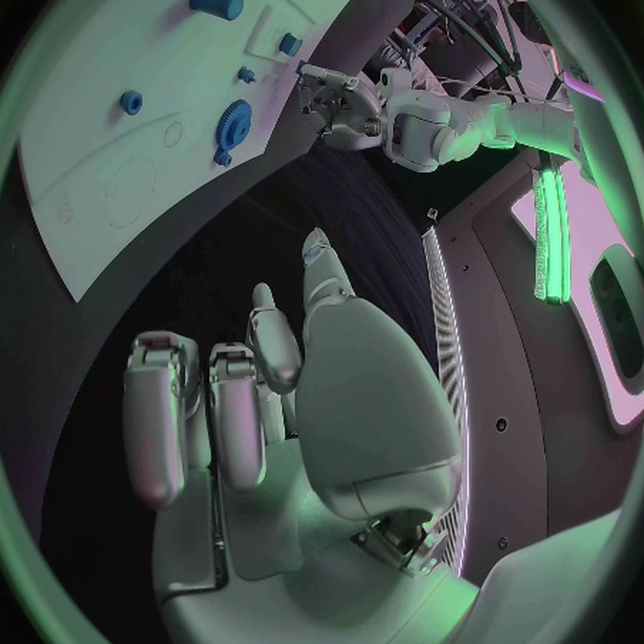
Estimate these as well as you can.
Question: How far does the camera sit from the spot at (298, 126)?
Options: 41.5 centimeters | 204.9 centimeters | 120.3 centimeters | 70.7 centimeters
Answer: 41.5 centimeters

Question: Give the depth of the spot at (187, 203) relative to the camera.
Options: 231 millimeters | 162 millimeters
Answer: 231 millimeters

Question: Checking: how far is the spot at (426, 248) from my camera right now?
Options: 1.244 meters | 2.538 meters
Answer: 2.538 meters

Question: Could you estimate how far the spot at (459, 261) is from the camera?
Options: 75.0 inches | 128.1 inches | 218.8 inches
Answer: 75.0 inches

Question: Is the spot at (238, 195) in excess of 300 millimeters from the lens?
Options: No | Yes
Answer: Yes

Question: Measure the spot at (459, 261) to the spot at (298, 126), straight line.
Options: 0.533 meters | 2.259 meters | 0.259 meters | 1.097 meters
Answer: 2.259 meters

